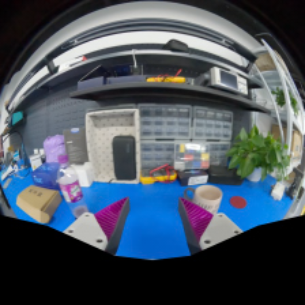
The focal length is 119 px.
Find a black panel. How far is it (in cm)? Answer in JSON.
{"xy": [123, 153], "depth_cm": 52.2}
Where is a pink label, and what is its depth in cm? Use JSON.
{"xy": [71, 190], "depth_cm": 23.0}
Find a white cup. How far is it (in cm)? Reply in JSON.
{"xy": [85, 174], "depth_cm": 49.0}
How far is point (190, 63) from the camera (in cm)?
52.4
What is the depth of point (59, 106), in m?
0.67
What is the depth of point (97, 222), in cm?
8.4
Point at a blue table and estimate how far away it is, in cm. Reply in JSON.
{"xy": [153, 204], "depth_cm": 41.6}
